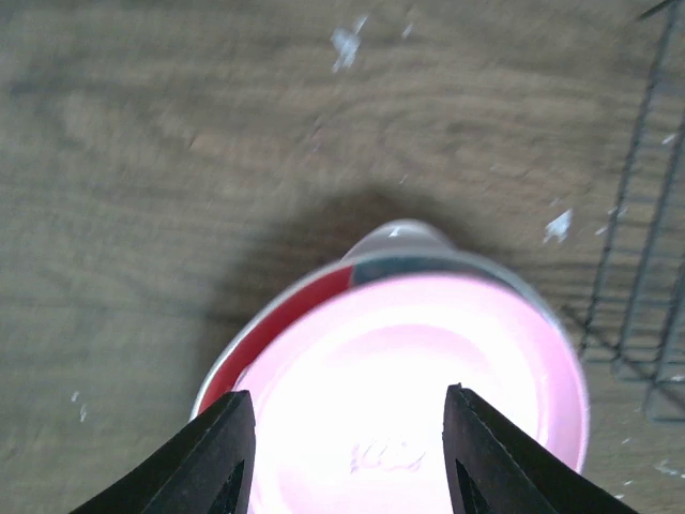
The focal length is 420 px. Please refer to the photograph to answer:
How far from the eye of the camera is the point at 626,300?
11.13 inches

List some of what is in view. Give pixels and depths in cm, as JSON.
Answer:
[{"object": "red plate", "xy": [280, 322], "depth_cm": 18.5}, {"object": "round pink plate", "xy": [412, 375], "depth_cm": 22.2}]

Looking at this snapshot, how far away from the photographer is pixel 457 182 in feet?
0.773

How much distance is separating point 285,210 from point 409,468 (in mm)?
160

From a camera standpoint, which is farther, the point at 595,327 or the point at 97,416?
the point at 595,327

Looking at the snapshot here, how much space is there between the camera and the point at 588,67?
0.237 metres

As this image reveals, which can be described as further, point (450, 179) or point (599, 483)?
point (599, 483)

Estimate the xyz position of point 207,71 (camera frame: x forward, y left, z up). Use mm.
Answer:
(195, 66, 89)

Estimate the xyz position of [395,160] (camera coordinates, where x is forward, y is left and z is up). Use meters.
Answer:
(0.225, -0.026, 0.054)

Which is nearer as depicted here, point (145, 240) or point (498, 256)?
point (145, 240)

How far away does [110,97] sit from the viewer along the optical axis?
0.620 feet

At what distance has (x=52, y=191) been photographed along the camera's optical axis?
0.193 m

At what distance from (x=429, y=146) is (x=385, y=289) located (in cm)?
8.9

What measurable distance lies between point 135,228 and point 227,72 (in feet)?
0.287

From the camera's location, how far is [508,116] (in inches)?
9.19

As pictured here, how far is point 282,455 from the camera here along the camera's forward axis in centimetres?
21.3

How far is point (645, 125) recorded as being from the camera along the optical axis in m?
0.254

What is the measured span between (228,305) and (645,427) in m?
0.322
